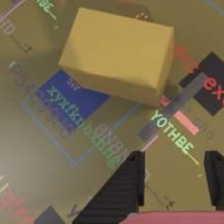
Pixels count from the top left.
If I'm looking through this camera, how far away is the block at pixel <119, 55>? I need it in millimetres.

Estimated at 192 millimetres.

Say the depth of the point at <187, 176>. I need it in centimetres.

The point at <187, 176> sits about 22.1 centimetres away.

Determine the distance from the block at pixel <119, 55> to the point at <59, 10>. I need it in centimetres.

Roughly 11.5 centimetres.

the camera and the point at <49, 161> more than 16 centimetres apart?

Yes

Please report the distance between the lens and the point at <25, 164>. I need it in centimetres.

It's about 25.1 centimetres away.

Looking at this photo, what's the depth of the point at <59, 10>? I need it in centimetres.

27.5 centimetres or so.

